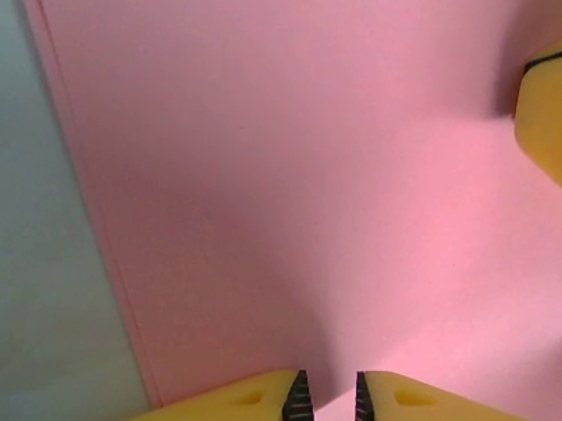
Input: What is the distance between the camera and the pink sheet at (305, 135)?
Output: I'd say 8.3 cm.
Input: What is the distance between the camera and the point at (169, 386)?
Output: I'd say 8.3 cm.
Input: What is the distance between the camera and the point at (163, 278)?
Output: I'd say 7.8 cm.
